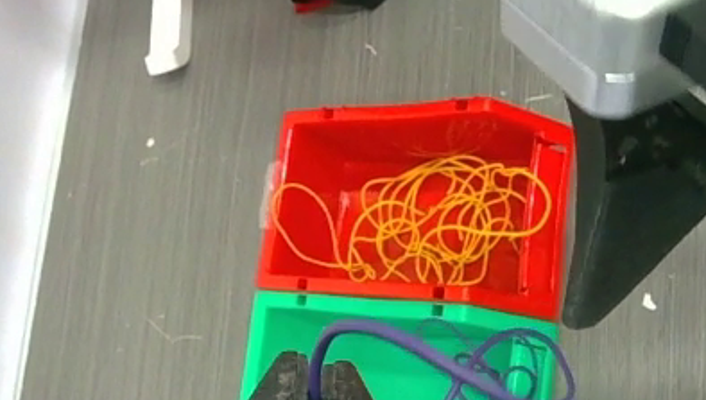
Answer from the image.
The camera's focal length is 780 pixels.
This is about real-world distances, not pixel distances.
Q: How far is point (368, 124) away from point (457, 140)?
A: about 5.8 centimetres
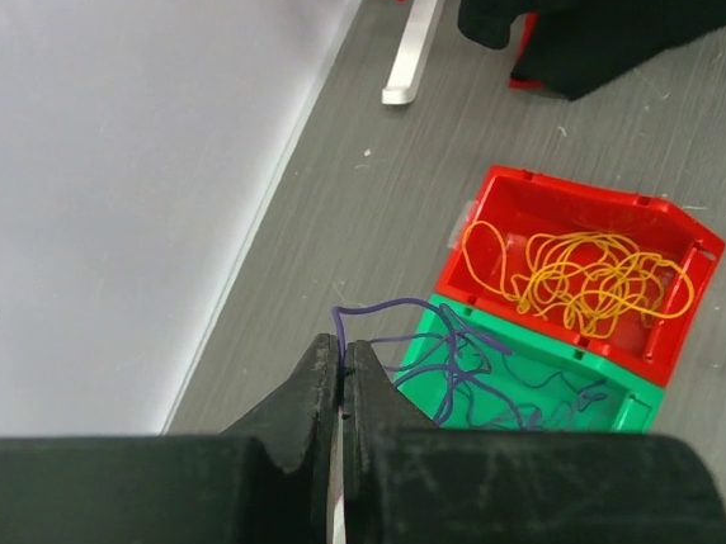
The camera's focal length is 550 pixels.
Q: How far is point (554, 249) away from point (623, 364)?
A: about 13.0 centimetres
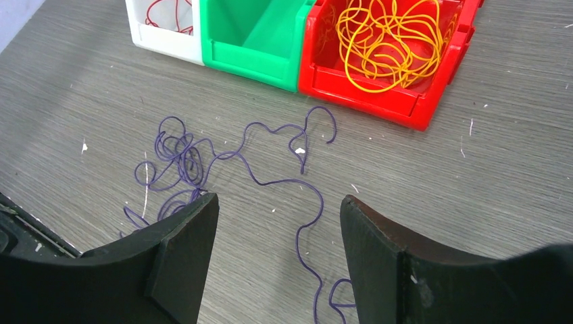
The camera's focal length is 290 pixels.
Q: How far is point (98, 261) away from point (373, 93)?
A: about 22.9 centimetres
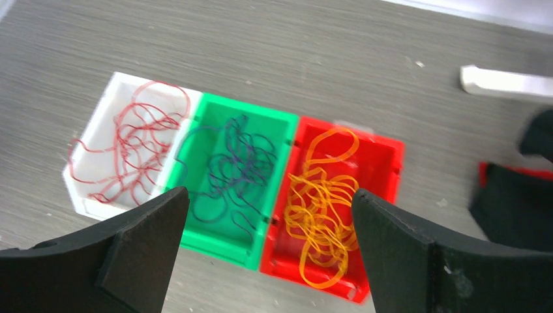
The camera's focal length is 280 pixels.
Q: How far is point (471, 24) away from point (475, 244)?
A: about 50.9 centimetres
